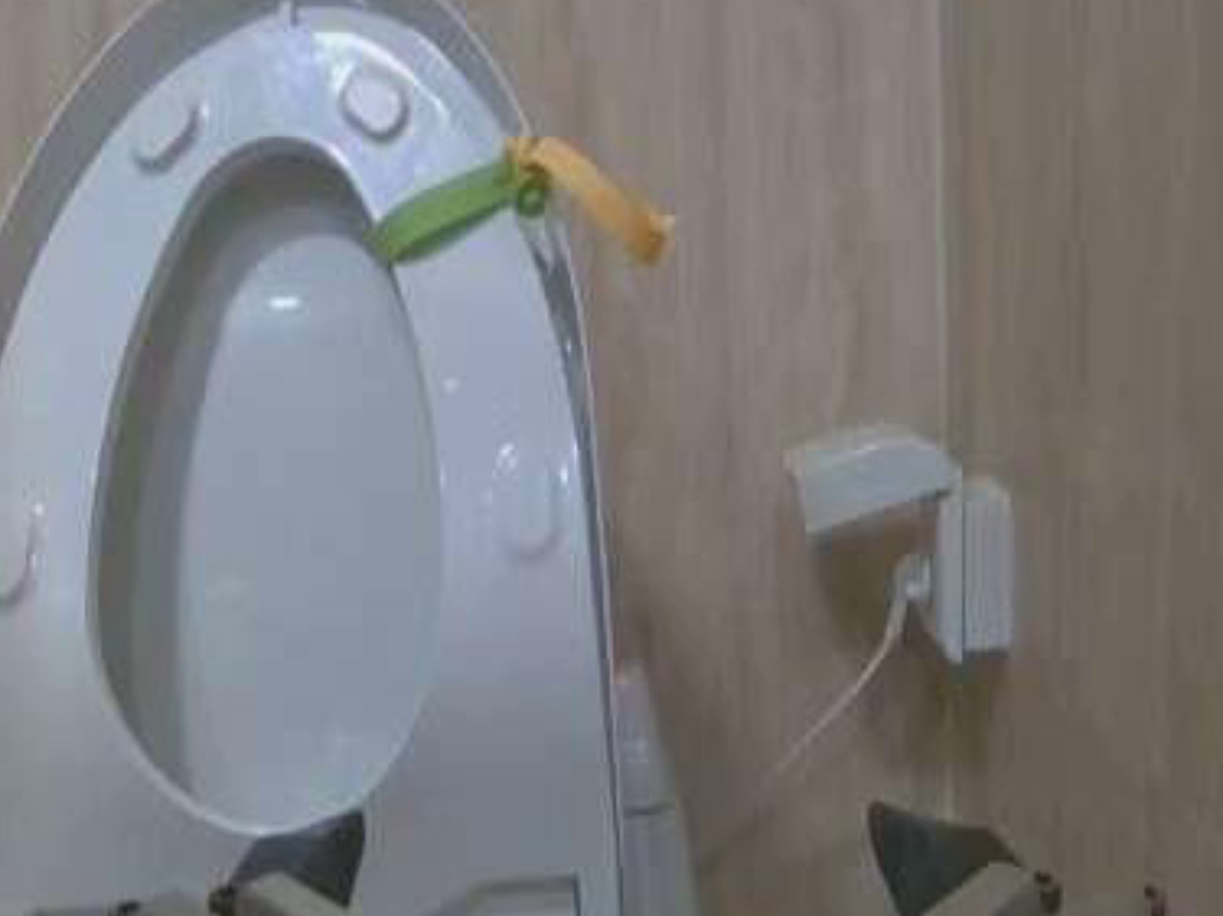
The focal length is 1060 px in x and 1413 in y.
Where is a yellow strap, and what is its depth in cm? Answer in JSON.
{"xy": [618, 210], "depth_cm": 57.9}
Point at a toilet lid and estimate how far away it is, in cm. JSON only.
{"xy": [269, 585], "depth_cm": 64.8}
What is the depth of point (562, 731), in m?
0.565
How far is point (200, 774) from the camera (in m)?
0.627
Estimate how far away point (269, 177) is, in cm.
64.2
